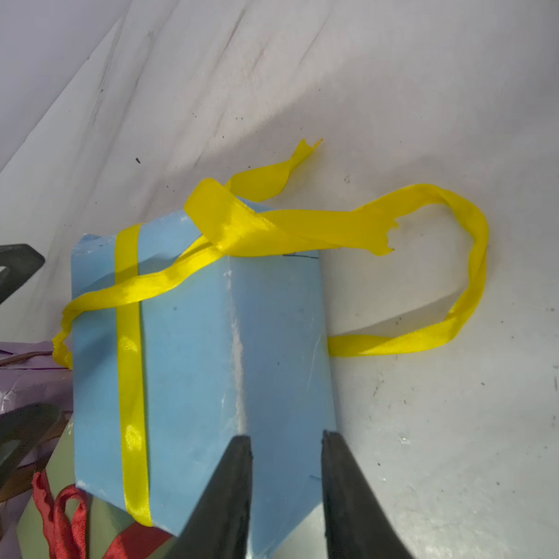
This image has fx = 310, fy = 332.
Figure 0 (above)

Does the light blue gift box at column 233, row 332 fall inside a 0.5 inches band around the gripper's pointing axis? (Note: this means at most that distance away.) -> No.
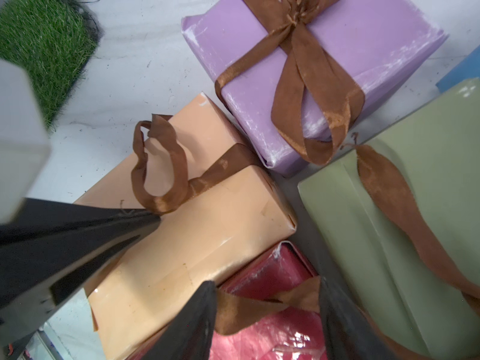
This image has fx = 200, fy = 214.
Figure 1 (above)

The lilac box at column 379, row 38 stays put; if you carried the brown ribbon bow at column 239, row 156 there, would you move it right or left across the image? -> Right.
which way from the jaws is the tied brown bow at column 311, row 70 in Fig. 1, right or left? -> Right.
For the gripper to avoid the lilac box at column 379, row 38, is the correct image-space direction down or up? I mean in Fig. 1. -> Down.
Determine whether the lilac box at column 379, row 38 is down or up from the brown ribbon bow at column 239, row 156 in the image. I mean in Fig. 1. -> Up.
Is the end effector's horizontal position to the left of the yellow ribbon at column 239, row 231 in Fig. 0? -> No.
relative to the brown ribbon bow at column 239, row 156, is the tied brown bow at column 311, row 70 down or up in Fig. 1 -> Up.
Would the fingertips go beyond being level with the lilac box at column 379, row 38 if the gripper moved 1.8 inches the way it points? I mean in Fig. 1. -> No.
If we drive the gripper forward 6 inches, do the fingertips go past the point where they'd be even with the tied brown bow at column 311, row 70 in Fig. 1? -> Yes.
